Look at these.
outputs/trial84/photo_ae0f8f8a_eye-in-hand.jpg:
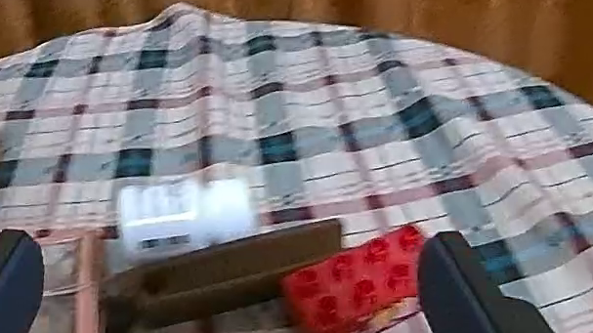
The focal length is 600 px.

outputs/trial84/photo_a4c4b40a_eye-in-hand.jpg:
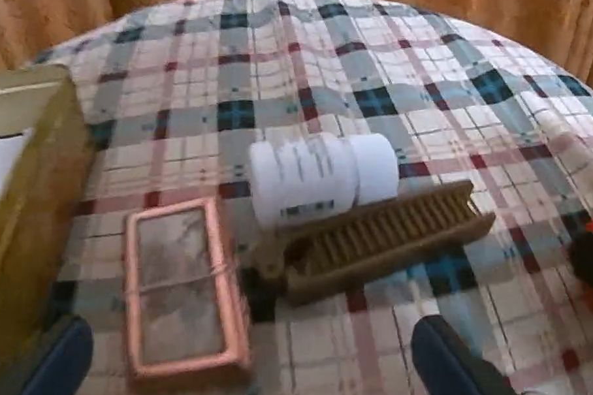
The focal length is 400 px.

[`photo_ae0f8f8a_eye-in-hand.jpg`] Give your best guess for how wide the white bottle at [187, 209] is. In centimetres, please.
3.0 centimeters
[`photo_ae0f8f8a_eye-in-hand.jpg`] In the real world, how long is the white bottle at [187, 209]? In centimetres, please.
5.8 centimeters
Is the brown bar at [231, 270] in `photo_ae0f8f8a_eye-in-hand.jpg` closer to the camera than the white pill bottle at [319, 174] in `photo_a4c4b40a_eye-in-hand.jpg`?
no
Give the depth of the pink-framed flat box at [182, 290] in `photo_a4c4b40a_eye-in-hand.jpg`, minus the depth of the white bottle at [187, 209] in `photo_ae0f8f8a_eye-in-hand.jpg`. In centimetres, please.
-11.0 centimeters
